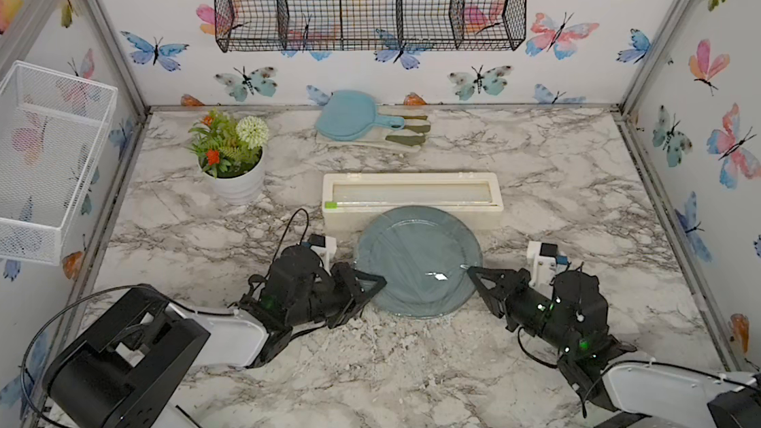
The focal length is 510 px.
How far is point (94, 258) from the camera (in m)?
1.041
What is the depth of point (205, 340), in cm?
49.0
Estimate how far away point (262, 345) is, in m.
0.652
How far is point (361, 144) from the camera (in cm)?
115.5
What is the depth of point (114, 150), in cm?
118.0
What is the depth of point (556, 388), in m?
0.833
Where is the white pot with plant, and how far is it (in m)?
(230, 154), 0.949 m
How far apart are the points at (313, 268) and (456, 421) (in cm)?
35.0
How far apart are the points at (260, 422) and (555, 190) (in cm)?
72.2
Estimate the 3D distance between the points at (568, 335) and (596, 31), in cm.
70.5
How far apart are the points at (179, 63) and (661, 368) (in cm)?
106.3
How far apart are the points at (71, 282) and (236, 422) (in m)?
0.449
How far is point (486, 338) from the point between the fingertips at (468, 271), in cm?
13.1
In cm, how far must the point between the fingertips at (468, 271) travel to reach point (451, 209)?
13.7
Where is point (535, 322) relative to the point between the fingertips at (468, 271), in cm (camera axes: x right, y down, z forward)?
7.4, 5.0, -11.3
